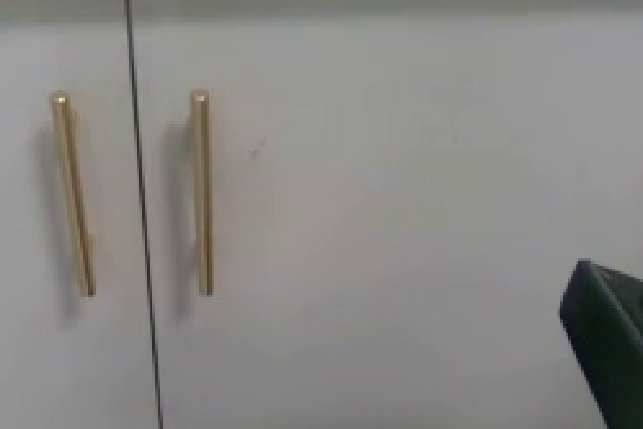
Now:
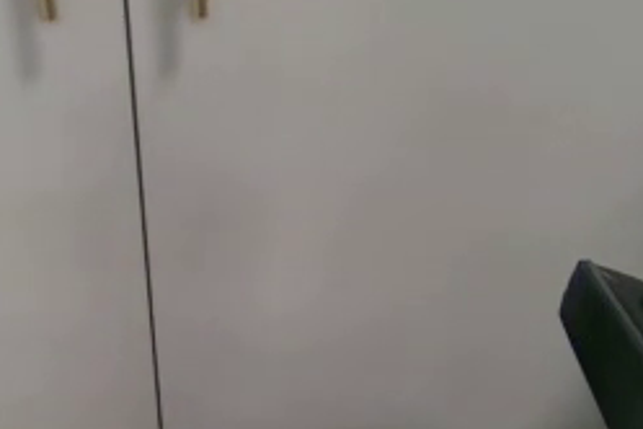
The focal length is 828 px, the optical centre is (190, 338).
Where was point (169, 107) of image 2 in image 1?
[182, 337]
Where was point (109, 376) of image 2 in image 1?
out of view
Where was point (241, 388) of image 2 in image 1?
out of view
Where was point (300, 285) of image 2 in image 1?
out of view
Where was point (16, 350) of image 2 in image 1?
out of view
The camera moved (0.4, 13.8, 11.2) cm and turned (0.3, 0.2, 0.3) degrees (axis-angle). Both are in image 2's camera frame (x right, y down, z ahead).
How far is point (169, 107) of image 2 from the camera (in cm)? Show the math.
In image 1: (182, 337)
Lens distortion: small
Without the rotation = (182, 337) rotated by (-0.3, -0.2, -0.3) degrees = (179, 341)
Parallax in y = 341 - 107 = 234 px
Pixels from centre = 341 - 338 = 3 px
Depth = (focal length · move down - pixels from centre · move ahead) / parallax = (828 · 13.8 - 3 · 11.2) / 234 = (11426.4 - 33.6) / 234 = 11392.8 / 234 = 48.7 cm
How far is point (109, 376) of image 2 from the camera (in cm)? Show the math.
In image 1: out of view, so can't triangulate
Depth by eye ≈ 62.6 cm
